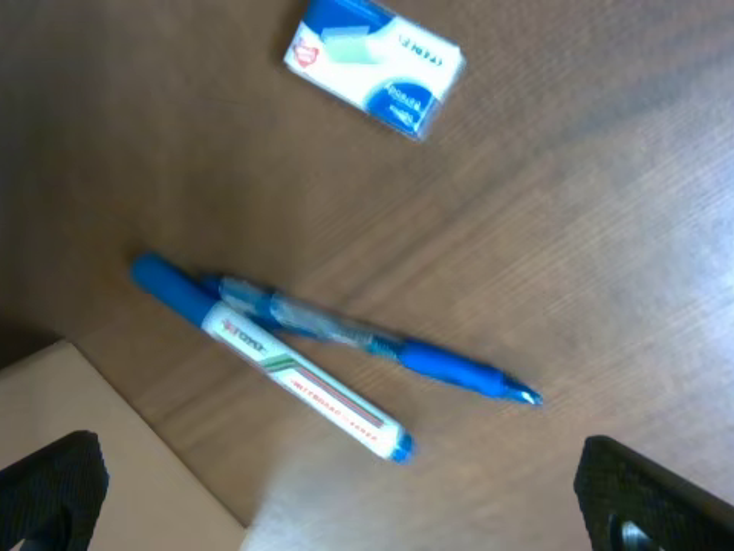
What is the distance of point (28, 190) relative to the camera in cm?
21.7

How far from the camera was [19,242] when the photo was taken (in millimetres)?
226

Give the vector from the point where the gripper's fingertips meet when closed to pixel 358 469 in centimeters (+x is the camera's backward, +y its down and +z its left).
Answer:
(-13.5, 5.5, -0.1)

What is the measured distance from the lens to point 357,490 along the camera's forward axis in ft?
0.77

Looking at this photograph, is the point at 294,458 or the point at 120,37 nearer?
the point at 120,37

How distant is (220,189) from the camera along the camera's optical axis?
20.3 cm

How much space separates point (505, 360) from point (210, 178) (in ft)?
0.47

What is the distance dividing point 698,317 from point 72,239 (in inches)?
10.29

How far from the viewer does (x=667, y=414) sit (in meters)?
0.20

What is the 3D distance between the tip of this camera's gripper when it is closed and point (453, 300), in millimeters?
115

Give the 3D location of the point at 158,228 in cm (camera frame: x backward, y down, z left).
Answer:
(-21.2, -2.0, 9.1)

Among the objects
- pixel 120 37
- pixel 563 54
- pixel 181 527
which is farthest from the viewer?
pixel 181 527

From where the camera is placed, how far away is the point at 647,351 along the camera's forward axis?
194 mm

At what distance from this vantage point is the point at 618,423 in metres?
0.20

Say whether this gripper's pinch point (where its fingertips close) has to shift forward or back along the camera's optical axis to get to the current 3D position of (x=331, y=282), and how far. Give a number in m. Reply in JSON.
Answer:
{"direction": "forward", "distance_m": 0.112}

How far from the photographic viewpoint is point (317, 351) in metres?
0.22

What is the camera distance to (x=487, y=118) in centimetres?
18.0

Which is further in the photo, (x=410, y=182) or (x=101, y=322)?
(x=101, y=322)

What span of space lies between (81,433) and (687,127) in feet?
0.65

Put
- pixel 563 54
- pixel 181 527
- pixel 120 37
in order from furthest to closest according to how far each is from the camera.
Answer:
pixel 181 527 > pixel 120 37 > pixel 563 54

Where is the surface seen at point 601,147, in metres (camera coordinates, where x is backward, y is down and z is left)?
(-0.177, -0.045, -0.082)

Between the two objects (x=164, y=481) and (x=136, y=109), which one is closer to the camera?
(x=136, y=109)

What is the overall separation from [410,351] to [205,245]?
9.8 centimetres

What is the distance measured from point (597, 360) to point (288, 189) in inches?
5.48

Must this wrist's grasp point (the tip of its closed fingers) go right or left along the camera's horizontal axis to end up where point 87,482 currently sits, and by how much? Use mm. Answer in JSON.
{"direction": "left", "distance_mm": 46}

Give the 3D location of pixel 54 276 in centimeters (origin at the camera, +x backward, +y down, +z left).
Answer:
(-22.8, 0.0, 14.9)
